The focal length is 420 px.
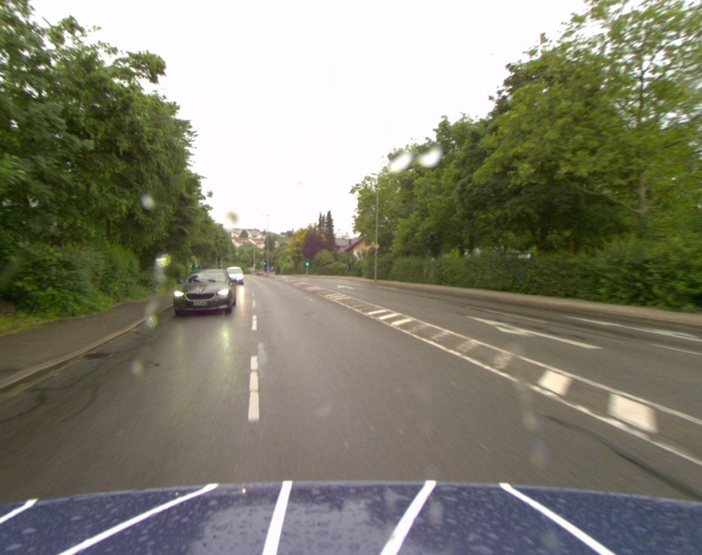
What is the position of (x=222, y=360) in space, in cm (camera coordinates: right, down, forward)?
(-237, 149, 737)

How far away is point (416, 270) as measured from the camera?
116ft

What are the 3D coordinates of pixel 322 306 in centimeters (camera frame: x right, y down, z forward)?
(-128, 112, 1645)

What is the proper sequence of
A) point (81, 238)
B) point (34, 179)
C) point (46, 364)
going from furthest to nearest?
1. point (81, 238)
2. point (34, 179)
3. point (46, 364)

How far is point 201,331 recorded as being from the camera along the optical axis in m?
10.6

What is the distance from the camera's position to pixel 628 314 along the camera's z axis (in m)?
14.9

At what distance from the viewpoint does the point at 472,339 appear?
965cm

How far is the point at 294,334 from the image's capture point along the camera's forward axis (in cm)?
1010

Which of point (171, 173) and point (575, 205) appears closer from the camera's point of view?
point (575, 205)

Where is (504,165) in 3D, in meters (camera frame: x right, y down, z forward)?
(6.78, -5.16, 20.74)

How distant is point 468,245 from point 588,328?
805 inches

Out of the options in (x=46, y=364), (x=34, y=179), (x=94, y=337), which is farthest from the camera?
(x=34, y=179)

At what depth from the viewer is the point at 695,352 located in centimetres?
918

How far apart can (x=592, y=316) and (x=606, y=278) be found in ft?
8.62

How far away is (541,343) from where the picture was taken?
9.48 meters

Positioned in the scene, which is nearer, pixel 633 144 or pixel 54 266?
pixel 54 266

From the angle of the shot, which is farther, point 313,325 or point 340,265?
point 340,265

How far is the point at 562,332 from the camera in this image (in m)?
11.1

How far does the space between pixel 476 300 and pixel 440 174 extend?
11452 mm

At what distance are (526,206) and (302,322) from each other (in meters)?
11.7

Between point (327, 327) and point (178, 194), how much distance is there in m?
16.8

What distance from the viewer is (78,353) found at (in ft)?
25.4

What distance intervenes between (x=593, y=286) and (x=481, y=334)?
9.70 metres
